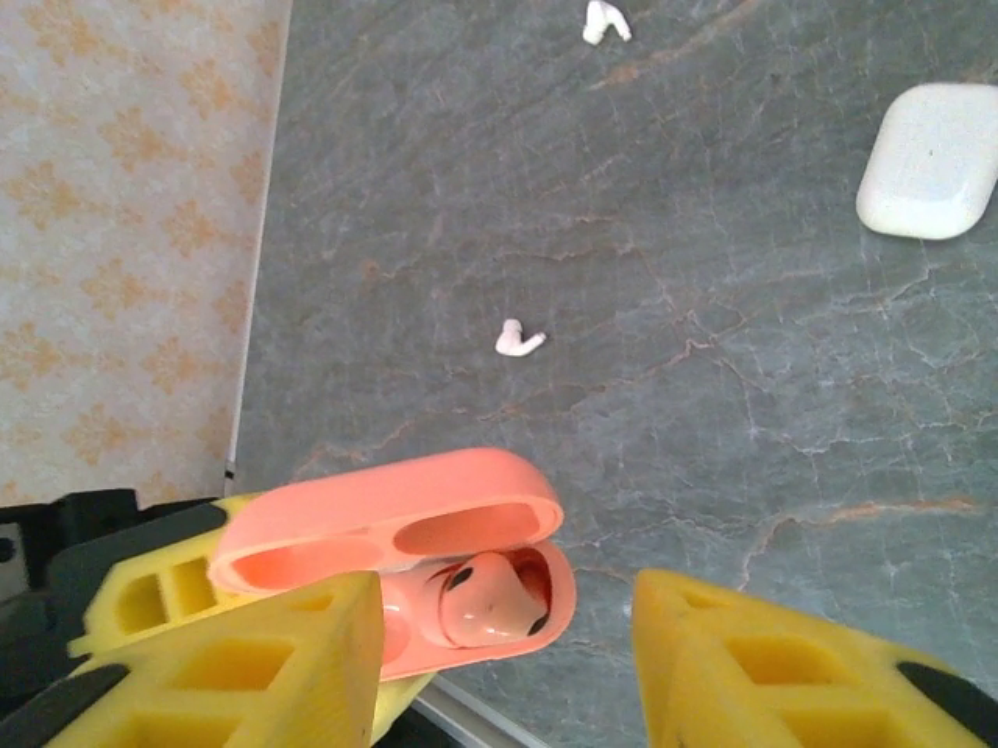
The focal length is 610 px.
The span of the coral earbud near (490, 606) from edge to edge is 2 cm.
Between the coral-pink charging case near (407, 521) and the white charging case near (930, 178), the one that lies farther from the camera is the white charging case.
